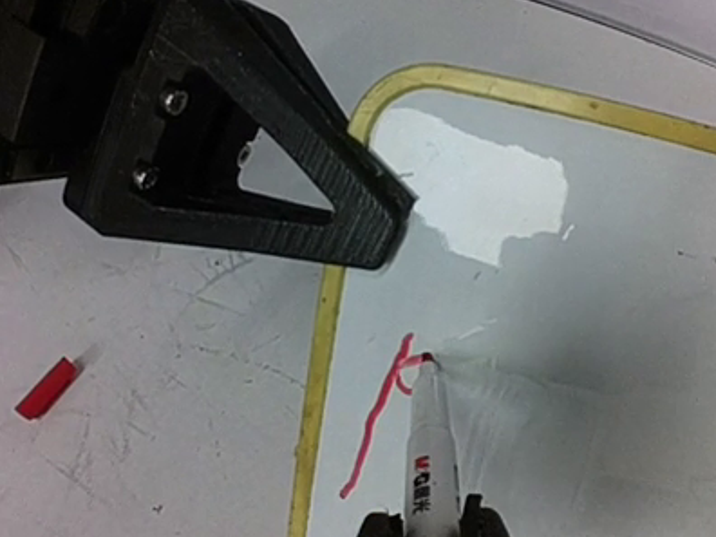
Operator: For the log: distance between the white marker at pixel 425,489 and the spot at pixel 40,490?
Robot: about 26.9 cm
Operator: What's the z-distance of the spot at pixel 409,304 from the camera?
Robot: about 15.3 cm
Operator: Looking at this photo, what's the depth of the spot at pixel 40,490?
Robot: about 28.5 cm
Operator: From where this photo was taken, how far away is the white marker at pixel 425,489?
Robot: about 9.9 cm
Operator: Compared with the whiteboard at pixel 713,371, is the spot at pixel 94,485 closer to the camera?
Robot: no
Operator: Distance of the spot at pixel 525,268 from the lens?
Robot: about 13.9 cm
Operator: The spot at pixel 376,436 is how far from the camera?
Robot: about 16.6 cm
